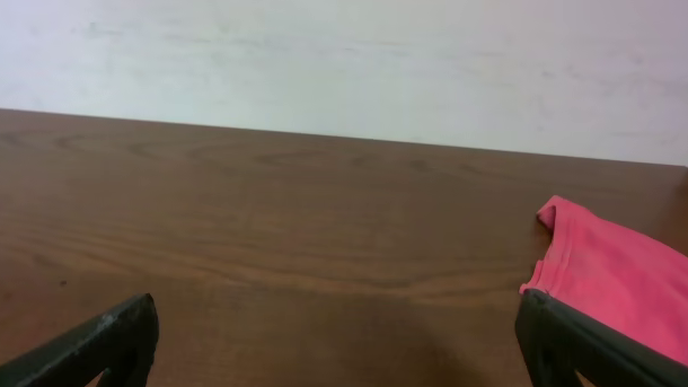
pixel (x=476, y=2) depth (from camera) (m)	0.505
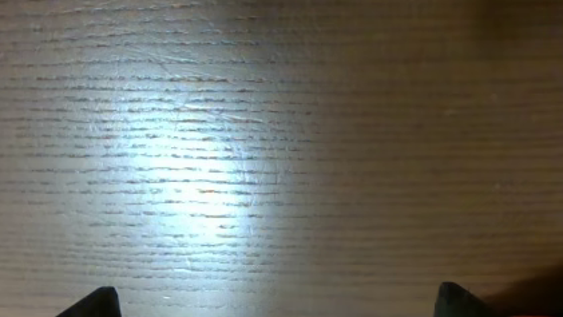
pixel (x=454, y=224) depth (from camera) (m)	0.178
